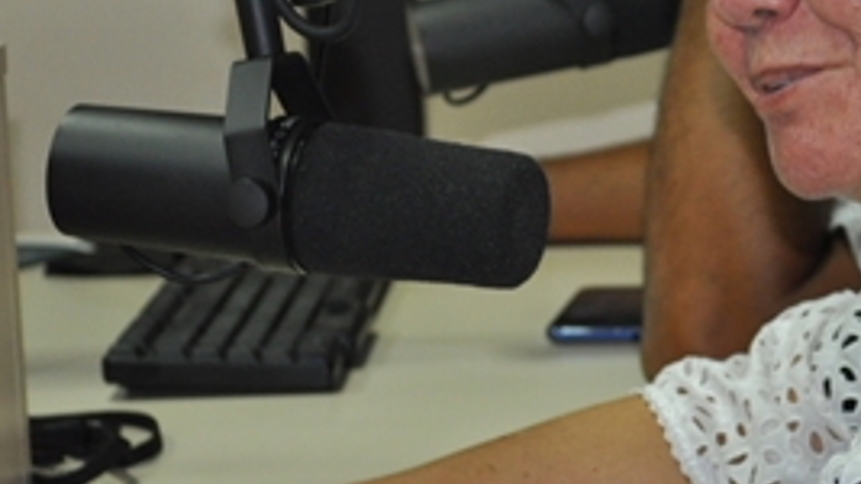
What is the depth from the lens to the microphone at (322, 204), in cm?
112.1
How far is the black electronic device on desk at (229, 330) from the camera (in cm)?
196.3
